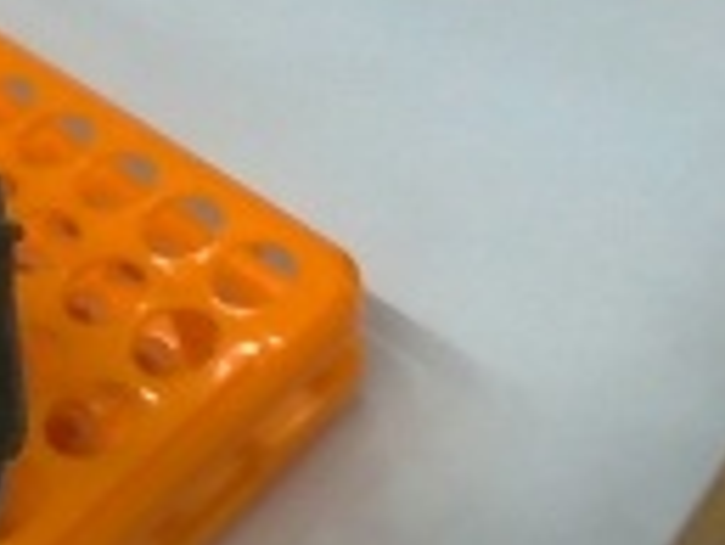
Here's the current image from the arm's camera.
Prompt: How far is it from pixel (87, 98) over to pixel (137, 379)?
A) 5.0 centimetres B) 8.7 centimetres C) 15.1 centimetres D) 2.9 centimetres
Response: B

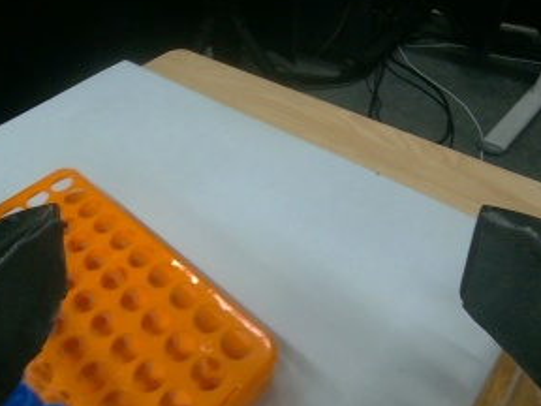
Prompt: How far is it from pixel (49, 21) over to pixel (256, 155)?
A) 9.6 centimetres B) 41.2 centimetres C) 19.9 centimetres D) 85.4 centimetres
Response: D

